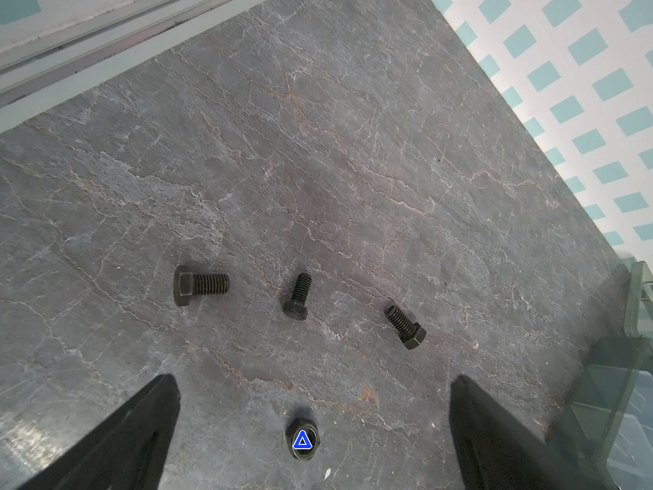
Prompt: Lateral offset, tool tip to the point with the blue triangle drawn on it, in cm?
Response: The TCP must translate sideways to align with the point with the blue triangle drawn on it, by 0.4 cm left.

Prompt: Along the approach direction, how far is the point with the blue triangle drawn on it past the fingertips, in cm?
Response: The forward offset of the point with the blue triangle drawn on it from the gripper's fingertips along the approach axis is 5.4 cm.

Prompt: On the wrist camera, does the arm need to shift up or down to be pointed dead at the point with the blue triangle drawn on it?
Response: Pointing the TCP at the point with the blue triangle drawn on it means moving it in the image down.

